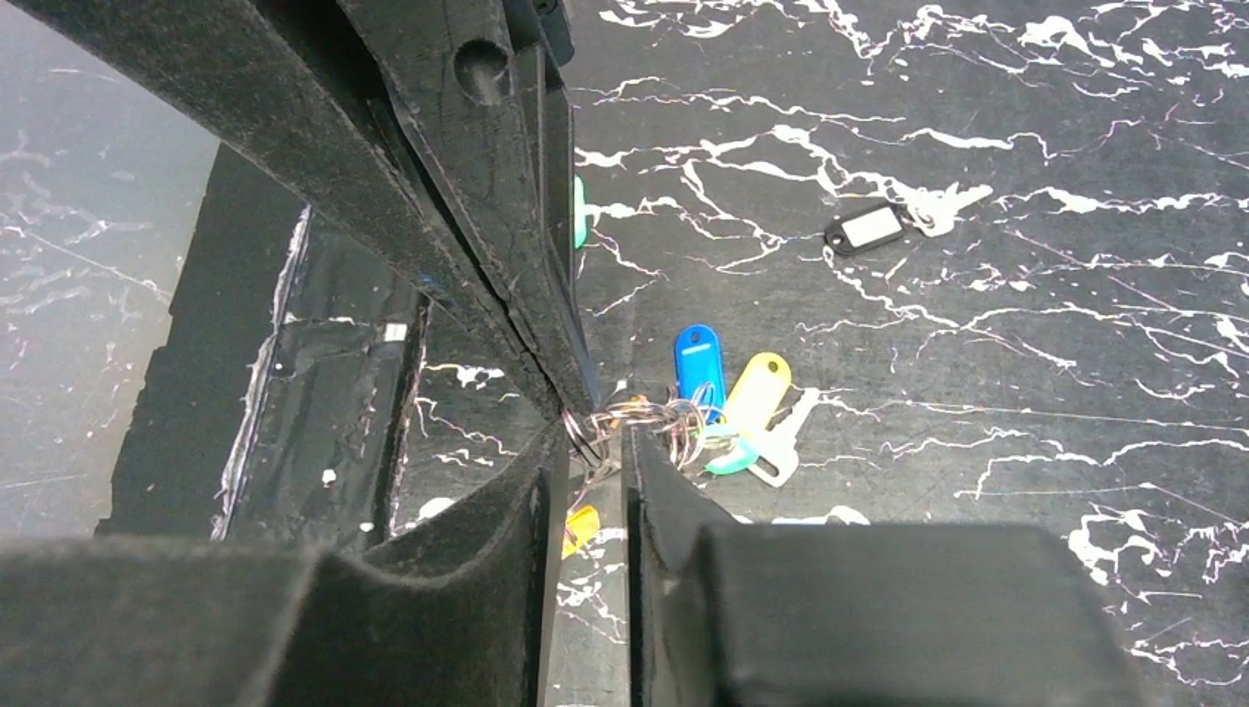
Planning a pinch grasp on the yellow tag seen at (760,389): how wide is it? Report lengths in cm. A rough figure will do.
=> 2
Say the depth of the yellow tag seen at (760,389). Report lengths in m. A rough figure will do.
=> 0.31
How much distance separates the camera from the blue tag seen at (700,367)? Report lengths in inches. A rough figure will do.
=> 12
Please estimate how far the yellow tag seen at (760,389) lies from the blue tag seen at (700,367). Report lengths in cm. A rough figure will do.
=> 3
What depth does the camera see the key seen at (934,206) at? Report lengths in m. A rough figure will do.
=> 0.35
